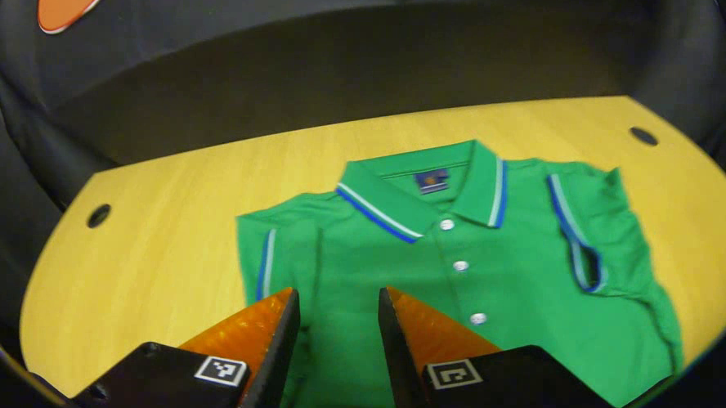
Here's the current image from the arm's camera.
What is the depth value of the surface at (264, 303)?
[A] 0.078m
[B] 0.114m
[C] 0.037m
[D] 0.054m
B

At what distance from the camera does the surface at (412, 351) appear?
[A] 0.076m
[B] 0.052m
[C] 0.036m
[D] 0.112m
A

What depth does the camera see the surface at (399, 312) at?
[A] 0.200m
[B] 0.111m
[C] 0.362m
B

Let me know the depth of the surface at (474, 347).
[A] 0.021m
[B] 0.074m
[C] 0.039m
B

